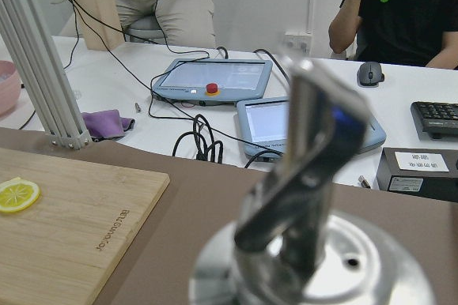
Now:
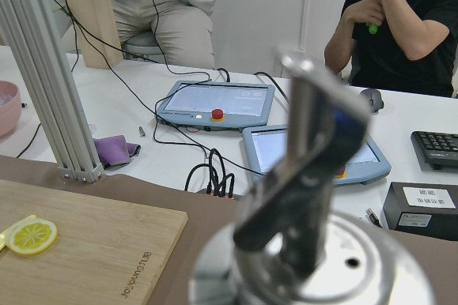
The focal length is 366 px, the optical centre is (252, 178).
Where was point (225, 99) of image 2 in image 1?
[222, 75]
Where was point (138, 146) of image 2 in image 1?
[132, 120]
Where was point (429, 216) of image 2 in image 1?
[420, 180]
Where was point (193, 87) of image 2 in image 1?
[190, 64]
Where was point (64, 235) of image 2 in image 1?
[46, 195]
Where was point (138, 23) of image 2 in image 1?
[139, 6]
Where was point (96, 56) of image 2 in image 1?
[96, 39]
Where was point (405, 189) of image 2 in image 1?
[397, 153]
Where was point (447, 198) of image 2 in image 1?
[440, 162]
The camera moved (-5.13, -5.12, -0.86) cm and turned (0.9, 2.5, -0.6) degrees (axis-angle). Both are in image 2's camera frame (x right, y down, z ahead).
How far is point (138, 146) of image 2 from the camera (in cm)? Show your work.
In image 1: (132, 120)
Lens distortion: small
With the camera's turn undone = (132, 120) rotated by (-0.9, -2.5, 0.6) degrees = (115, 124)
Shift in x = 115 - 138 = -23 px
Pixels from centre = 115 - 252 = -137 px
Depth = (focal length * move right - pixels from centre * move ahead) / shift = (366 * (-5.13) - (-137) * (-0.86)) / (-23) = (-1877.58 - 117.82) / (-23) = -1995.4 / (-23) = 86.8 cm
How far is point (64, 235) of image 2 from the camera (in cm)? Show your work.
In image 1: (46, 195)
Lens distortion: small
With the camera's turn undone = (46, 195) rotated by (-0.9, -2.5, 0.6) degrees = (24, 199)
Shift in x = 24 - 64 = -40 px
Pixels from centre = 24 - 252 = -228 px
Depth = (focal length * move right - pixels from centre * move ahead) / shift = (366 * (-5.13) - (-228) * (-0.86)) / (-40) = (-1877.58 - 196.08) / (-40) = -2073.66 / (-40) = 51.8 cm
